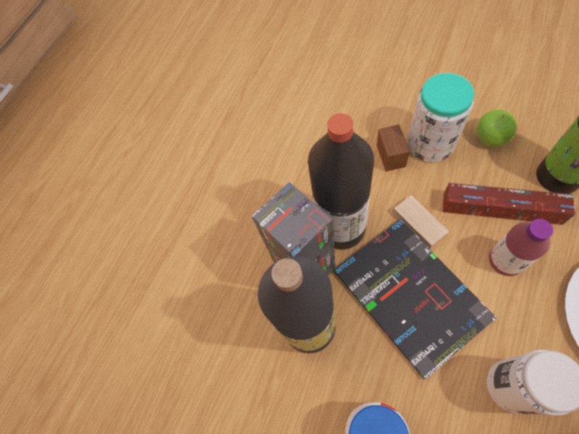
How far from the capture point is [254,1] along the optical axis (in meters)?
1.040

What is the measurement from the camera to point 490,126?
2.482ft

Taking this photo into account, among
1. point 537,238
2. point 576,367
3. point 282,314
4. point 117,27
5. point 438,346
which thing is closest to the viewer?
point 282,314

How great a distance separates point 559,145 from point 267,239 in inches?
19.68

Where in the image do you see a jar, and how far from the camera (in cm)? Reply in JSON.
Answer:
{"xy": [535, 383], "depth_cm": 50.2}

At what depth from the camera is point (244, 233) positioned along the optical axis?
0.787m

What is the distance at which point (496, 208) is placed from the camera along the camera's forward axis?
712mm

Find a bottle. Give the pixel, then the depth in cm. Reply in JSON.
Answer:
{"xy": [342, 179], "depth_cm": 53.2}

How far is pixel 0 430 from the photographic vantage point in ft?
2.274

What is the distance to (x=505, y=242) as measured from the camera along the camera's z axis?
641 millimetres

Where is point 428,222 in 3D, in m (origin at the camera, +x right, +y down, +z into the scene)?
(0.242, 0.009, 0.732)

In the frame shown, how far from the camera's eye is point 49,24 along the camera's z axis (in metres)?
1.015

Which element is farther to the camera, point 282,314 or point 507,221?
point 507,221

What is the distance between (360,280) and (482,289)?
0.653 ft

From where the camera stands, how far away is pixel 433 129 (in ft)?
2.324

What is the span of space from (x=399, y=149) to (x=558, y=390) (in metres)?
0.435

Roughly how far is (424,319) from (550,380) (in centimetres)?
19.9

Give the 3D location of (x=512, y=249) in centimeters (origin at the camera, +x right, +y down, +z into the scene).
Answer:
(33.0, 4.8, 62.5)

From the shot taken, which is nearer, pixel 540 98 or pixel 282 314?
pixel 282 314
